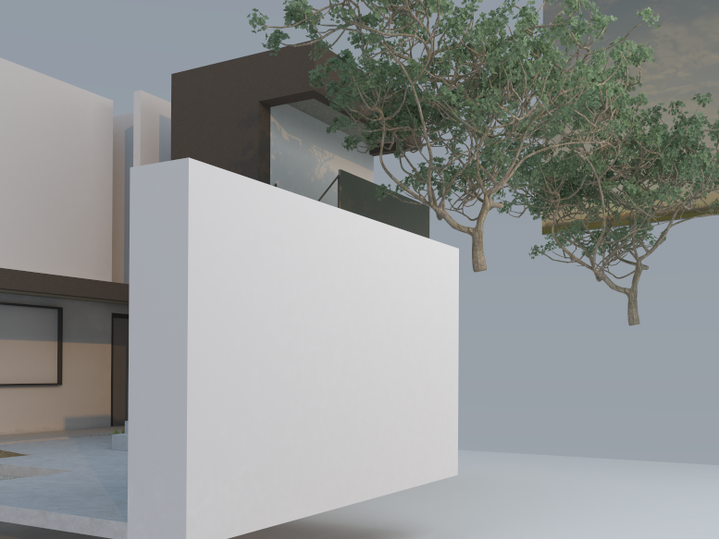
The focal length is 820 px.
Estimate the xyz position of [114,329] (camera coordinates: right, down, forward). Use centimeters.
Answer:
(-439, 107, 1449)

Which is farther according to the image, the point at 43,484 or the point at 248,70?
the point at 248,70

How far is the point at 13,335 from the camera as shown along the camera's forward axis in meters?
12.6

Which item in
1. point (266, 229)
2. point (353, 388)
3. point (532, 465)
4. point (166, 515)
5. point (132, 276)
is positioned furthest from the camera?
point (532, 465)

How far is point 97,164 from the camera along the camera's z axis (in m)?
14.4

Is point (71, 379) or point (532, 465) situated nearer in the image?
point (71, 379)

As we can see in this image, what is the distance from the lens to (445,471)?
807 centimetres

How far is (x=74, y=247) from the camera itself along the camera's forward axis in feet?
45.3

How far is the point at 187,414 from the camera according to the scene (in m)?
4.81

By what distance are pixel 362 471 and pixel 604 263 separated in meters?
10.6

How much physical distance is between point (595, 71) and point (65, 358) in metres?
9.19

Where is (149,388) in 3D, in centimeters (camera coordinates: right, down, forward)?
(-130, 73, 497)

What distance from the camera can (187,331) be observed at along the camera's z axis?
4866 mm

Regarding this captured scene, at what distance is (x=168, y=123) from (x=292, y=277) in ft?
32.2

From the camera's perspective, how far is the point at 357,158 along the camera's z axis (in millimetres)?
15236

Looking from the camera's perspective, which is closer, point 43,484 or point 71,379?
point 43,484

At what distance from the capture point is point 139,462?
496cm

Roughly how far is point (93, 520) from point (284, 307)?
1.92 meters

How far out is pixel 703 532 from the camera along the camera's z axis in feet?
28.2

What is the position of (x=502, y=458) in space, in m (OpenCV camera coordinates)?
(2.84, 3.72, 15.93)

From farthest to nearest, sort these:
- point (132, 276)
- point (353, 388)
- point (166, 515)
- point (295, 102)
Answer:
point (295, 102) > point (353, 388) > point (132, 276) > point (166, 515)

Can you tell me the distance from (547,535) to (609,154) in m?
8.96

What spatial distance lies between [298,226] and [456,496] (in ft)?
20.5
